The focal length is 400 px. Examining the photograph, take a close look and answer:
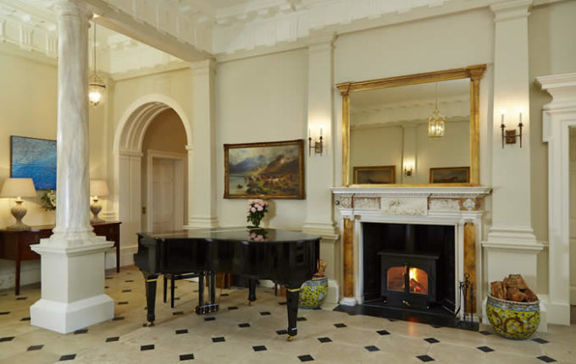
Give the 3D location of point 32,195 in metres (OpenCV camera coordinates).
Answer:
(-3.67, 0.20, 5.71)

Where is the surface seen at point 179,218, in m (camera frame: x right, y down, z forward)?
(-2.45, 0.83, 8.96)

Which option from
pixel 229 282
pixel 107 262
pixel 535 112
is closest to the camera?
pixel 535 112

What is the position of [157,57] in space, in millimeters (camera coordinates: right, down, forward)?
(-2285, -2181, 6941)

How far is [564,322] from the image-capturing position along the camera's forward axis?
4.23m

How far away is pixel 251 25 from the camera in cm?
600

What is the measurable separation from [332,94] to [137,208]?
4633 mm

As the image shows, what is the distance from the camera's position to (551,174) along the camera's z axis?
4.29 m

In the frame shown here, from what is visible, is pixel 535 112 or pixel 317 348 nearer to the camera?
pixel 317 348

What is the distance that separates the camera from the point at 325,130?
530 cm

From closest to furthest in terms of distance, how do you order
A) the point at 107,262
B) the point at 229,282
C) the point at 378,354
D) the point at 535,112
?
the point at 378,354 < the point at 535,112 < the point at 229,282 < the point at 107,262

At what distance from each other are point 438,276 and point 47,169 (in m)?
6.05

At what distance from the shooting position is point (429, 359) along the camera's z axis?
3.44m

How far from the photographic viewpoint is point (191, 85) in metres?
6.71

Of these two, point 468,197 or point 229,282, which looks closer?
point 468,197

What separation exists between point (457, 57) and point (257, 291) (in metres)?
4.02

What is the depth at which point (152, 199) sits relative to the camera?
27.1 feet

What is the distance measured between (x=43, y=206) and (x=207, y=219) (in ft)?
8.63

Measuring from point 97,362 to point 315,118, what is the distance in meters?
3.70

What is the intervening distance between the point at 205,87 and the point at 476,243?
4436 millimetres

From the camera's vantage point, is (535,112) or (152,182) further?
(152,182)

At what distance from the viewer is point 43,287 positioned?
4258 millimetres

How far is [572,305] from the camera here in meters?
4.96
